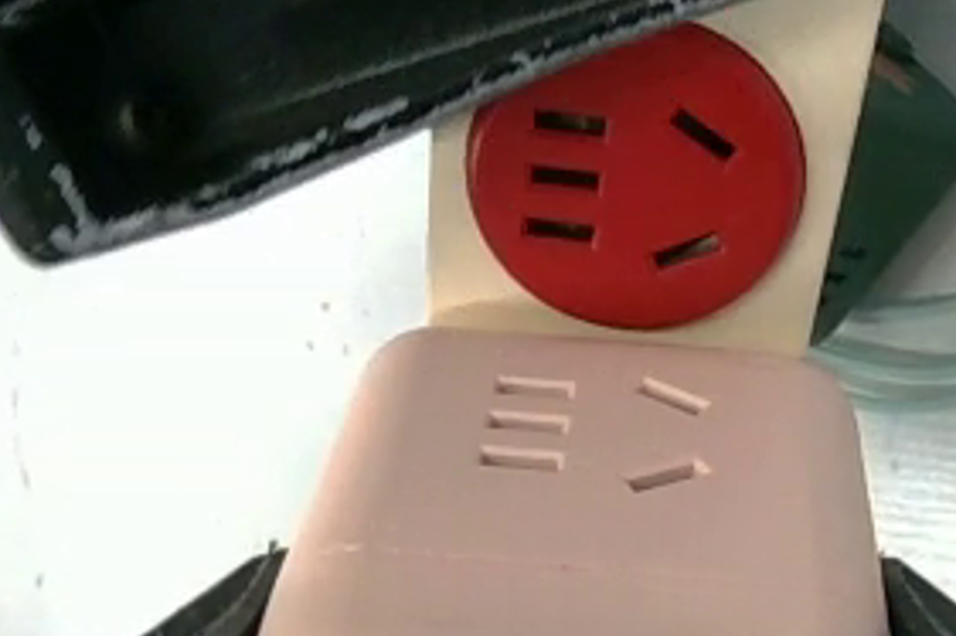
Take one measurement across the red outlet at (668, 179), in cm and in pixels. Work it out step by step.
Real span ≈ 3.4 cm
Endpoints: (487, 240), (800, 136)
Span in pixels = √((800 − 487)² + (240 − 136)²) = 330 px
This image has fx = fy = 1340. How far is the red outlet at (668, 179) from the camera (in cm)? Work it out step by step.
Distance from the camera = focal length × real span / span in pixels = 1340 × 3.4 / 330 = 13.8 cm
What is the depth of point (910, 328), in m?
0.279
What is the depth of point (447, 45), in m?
0.126
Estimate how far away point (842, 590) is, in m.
0.117
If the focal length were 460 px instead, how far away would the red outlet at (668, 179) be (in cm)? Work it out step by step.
Distance from the camera = focal length × real span / span in pixels = 460 × 3.4 / 330 = 4.7 cm
